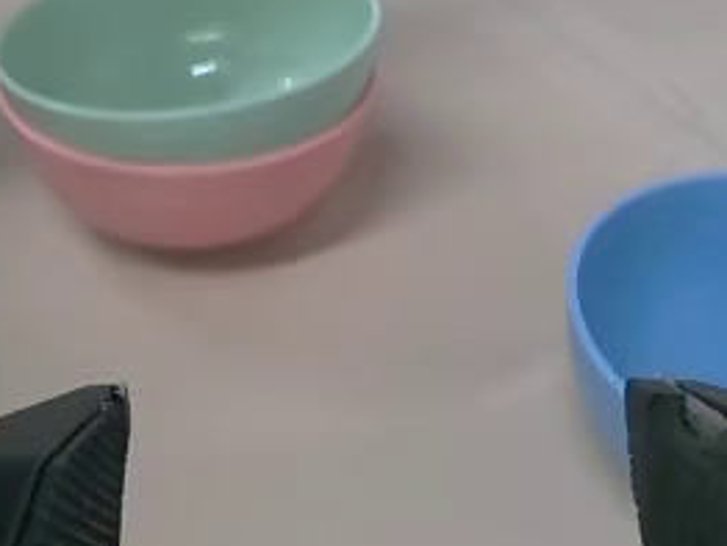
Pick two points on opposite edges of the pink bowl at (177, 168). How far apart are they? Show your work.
Physical span ≈ 9.7 cm
Edge pixels: (39, 171), (344, 165)
Apparent span = √((344 − 39)² + (171 − 165)²) = 305 px
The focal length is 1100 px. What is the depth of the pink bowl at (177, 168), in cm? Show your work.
Depth = focal length × physical span ÷ apparent span = 1100 × 9.7 ÷ 305 = 35.0 cm
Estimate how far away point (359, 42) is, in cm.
34.1
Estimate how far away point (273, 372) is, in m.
0.336
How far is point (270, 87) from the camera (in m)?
0.420
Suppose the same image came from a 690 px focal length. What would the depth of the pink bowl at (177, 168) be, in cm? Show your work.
Depth = focal length × physical span ÷ apparent span = 690 × 9.7 ÷ 305 = 21.9 cm
